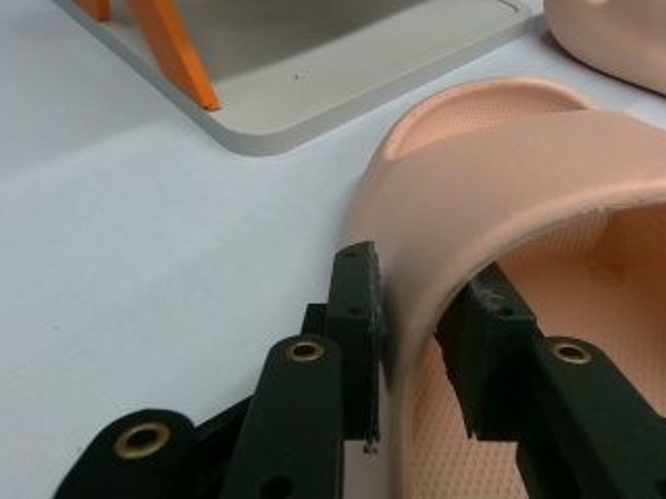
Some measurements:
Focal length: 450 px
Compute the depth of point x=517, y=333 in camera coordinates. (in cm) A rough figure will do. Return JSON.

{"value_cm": 7}

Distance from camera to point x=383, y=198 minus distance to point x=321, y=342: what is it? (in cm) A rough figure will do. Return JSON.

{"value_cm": 5}

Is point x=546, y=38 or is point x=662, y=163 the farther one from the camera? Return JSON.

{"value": "point x=546, y=38"}

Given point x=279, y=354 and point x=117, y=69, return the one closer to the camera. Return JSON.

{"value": "point x=279, y=354"}

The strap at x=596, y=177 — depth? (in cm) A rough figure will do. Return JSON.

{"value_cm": 7}

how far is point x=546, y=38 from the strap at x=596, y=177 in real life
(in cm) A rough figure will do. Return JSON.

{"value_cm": 27}

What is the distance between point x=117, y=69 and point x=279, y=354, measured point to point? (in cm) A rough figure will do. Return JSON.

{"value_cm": 23}

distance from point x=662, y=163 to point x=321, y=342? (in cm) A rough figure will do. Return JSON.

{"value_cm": 6}

